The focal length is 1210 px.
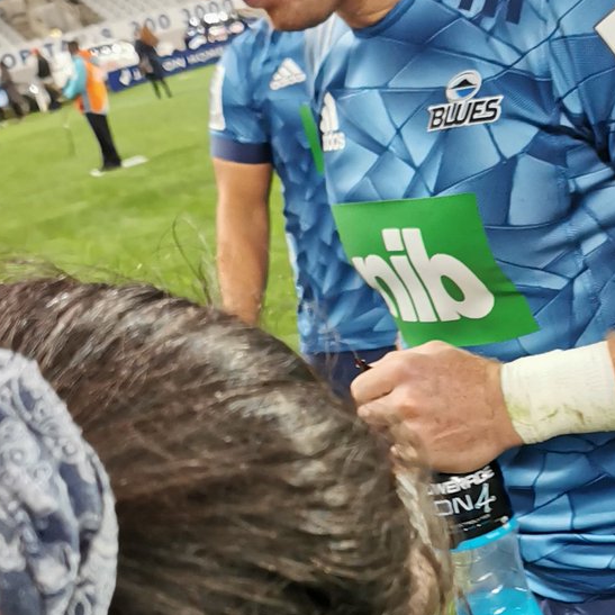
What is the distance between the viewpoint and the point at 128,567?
0.83m

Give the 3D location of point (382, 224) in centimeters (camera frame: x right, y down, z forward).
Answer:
(12, -13, 185)

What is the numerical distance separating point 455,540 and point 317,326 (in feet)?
5.67

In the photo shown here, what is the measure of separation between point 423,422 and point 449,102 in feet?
1.53

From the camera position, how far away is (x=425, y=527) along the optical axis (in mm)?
1166

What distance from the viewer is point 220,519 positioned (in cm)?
87

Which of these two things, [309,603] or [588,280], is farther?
[588,280]

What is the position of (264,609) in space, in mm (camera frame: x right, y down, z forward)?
(-29, 212, 874)

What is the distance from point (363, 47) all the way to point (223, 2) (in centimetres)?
2990

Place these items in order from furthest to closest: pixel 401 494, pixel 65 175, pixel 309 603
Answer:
pixel 65 175
pixel 401 494
pixel 309 603

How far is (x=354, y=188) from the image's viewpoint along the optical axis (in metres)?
1.90

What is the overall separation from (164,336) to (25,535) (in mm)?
286

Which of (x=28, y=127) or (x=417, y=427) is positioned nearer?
(x=417, y=427)

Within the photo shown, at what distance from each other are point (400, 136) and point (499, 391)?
419mm

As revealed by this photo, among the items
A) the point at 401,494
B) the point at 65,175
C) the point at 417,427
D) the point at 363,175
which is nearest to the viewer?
the point at 401,494

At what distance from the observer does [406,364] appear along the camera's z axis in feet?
5.13

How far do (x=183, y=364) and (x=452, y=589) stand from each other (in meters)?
0.37

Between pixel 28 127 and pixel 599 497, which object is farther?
pixel 28 127

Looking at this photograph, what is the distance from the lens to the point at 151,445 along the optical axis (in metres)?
0.88

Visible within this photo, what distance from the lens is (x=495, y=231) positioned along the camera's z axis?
1713mm

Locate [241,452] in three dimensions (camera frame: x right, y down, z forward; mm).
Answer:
(-49, 108, 924)

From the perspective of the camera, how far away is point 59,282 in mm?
1082

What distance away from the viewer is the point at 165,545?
844mm
